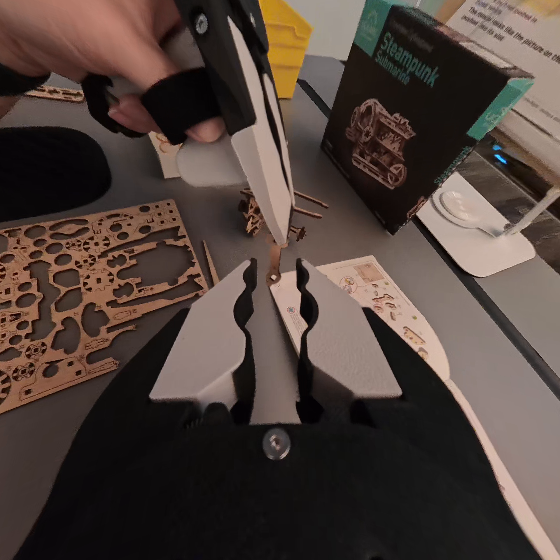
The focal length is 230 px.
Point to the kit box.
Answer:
(409, 121)

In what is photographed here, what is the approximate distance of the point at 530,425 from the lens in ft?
0.727

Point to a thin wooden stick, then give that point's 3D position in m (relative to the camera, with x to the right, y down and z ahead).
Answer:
[210,263], at (-0.071, -0.017, 0.240)

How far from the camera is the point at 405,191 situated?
0.907ft

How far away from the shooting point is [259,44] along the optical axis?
13.2cm

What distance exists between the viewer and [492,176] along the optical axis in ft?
6.663

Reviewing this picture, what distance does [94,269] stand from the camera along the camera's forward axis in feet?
0.703

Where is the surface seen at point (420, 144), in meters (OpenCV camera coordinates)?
(0.146, -0.142, 0.245)

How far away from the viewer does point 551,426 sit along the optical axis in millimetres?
225

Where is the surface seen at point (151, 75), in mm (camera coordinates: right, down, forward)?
(-60, -95, 109)

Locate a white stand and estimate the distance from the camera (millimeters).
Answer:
[484, 236], 350 millimeters

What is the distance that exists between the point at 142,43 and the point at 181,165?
5.0cm

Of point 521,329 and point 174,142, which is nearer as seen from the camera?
point 174,142

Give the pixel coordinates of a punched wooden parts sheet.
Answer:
[75,288]

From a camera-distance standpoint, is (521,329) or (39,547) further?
(521,329)

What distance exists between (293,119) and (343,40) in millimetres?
3142

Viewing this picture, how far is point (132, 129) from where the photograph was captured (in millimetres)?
153

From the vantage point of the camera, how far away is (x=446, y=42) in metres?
0.202

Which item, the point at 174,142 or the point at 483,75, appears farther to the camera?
the point at 483,75

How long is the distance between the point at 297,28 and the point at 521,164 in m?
2.776

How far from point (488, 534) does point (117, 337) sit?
0.228 metres
